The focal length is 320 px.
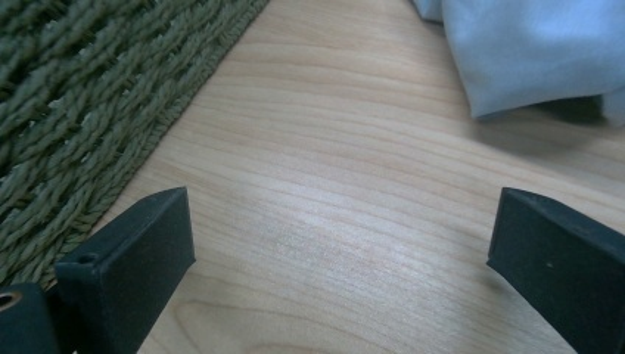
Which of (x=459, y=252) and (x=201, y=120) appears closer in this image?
(x=459, y=252)

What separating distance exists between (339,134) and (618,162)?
0.10 m

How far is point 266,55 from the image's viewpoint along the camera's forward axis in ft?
0.52

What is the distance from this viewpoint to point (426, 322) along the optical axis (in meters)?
0.10

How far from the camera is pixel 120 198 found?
0.418ft

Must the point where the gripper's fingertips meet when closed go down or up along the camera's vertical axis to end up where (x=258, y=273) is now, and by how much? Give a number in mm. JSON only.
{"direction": "down", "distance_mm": 24}

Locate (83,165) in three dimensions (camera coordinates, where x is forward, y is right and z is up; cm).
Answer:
(10.7, -7.7, 0.4)

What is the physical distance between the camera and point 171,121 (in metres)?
0.14

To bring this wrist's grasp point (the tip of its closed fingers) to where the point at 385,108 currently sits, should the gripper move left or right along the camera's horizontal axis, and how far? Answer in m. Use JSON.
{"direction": "right", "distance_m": 0.023}

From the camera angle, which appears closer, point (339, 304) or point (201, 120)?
point (339, 304)

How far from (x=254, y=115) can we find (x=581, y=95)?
11.6 centimetres

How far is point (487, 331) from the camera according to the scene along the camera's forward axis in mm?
95

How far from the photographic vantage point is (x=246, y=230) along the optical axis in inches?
4.60

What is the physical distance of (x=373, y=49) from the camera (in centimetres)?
15.4

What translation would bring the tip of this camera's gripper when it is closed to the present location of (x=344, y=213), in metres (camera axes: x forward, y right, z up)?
(0.004, 0.003, -0.005)

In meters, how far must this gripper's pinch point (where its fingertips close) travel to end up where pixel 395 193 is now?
0.02

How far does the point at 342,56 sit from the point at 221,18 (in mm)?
59

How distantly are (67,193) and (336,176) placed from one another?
0.304 feet

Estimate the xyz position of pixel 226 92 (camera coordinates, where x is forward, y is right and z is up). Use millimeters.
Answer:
(150, -40, 40)

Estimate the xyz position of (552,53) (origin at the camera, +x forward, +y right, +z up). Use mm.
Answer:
(93, 71, 36)

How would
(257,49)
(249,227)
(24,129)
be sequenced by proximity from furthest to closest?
(257,49)
(249,227)
(24,129)

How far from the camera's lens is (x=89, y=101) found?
102 millimetres

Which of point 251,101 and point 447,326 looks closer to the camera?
point 447,326

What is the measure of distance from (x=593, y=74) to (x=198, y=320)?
140 millimetres

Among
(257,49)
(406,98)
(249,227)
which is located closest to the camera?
(249,227)

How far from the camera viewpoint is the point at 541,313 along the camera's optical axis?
73mm

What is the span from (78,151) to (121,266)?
0.07 meters
